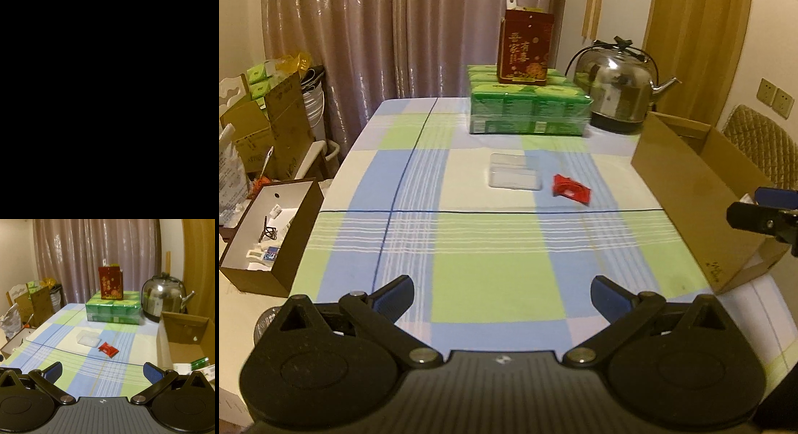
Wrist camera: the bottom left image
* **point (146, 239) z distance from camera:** 44.9 inches
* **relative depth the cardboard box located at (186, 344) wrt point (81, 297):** -49.2 inches
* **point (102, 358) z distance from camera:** 16.3 inches
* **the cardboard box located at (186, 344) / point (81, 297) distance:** 59.3 inches
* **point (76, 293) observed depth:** 65.9 inches
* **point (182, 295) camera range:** 20.4 inches
